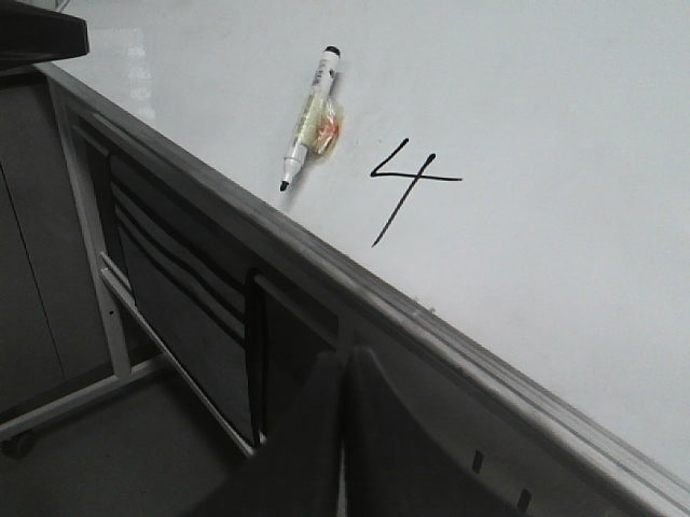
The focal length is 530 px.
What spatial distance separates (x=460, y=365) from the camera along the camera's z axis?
0.953ft

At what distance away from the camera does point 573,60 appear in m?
0.339

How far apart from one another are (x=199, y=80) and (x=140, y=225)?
0.978 ft

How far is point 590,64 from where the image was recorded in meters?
0.332

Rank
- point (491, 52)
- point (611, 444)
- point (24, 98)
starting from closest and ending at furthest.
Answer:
point (611, 444) < point (491, 52) < point (24, 98)

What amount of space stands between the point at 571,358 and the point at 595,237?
2.67 inches

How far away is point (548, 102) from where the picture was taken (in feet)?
1.103

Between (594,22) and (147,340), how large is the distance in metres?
1.266

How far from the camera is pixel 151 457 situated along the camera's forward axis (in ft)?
3.989

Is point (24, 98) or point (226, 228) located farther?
point (24, 98)

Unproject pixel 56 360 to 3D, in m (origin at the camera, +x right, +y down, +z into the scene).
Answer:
(-0.668, 0.258, 1.215)

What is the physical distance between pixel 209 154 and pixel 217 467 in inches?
36.46

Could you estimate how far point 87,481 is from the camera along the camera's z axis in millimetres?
1158

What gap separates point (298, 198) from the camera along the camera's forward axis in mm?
414

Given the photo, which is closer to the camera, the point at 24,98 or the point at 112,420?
the point at 24,98

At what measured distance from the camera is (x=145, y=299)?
89.9 cm

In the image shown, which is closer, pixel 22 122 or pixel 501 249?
pixel 501 249

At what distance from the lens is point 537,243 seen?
1.004ft

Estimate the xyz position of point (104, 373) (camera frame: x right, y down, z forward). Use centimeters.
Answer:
(-60.5, 31.1, 131.4)

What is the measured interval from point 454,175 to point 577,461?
18.3 centimetres

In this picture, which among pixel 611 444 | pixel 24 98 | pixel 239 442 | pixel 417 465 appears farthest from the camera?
pixel 24 98

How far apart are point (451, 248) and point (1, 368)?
1.171 m

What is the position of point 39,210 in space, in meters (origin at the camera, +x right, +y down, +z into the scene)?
(-0.595, -0.071, 1.023)
